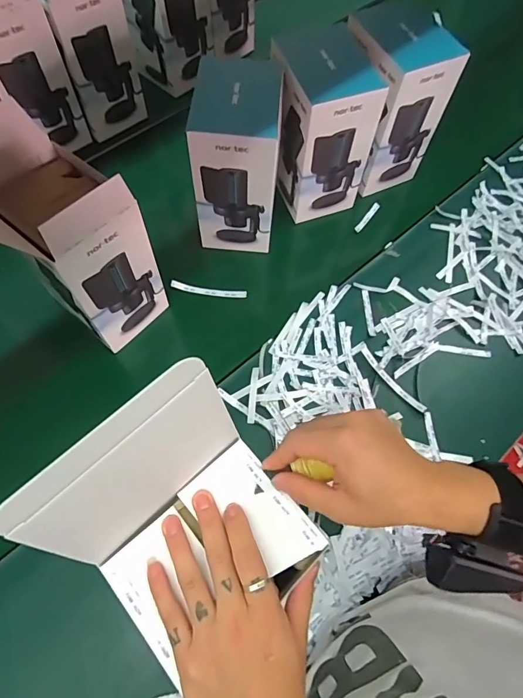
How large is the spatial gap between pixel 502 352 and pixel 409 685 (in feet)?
1.683

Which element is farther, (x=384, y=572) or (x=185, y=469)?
(x=384, y=572)

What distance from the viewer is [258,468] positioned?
0.357 metres

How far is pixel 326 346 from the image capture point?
2.162 ft

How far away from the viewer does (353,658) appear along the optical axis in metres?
0.371

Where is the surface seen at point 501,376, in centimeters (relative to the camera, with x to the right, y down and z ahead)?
(36.9, 4.3, 65.5)

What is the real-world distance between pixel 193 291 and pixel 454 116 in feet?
3.270

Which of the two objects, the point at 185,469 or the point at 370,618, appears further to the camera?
the point at 370,618

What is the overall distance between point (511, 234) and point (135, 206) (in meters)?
0.655

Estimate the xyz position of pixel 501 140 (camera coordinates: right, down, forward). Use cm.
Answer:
(50.6, -44.0, 89.9)

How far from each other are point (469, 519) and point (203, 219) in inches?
21.56

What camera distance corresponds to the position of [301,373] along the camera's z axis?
2.101 feet

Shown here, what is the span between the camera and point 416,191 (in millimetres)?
1099

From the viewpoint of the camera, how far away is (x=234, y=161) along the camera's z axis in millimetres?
559

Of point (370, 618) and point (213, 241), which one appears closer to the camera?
point (370, 618)

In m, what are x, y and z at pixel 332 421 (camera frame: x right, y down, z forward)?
(0.054, 0.055, 0.323)

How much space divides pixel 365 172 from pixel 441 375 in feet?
1.207

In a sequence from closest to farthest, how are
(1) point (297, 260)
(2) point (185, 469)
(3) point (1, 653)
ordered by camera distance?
1. (2) point (185, 469)
2. (3) point (1, 653)
3. (1) point (297, 260)

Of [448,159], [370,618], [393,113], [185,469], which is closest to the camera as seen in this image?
[185,469]

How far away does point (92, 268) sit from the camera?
493 mm

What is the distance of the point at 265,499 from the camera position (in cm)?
35.1

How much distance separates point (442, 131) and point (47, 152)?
1.141m

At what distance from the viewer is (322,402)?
0.625 meters
